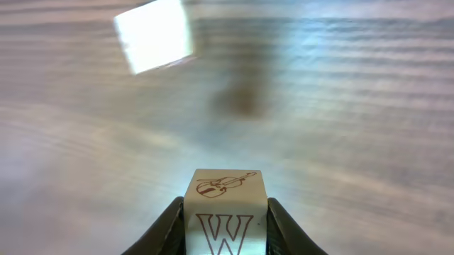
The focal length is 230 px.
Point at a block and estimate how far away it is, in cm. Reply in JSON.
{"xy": [225, 202], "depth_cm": 8.0}
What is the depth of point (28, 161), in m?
0.184
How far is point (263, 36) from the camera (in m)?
0.137
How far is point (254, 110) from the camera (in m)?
0.150
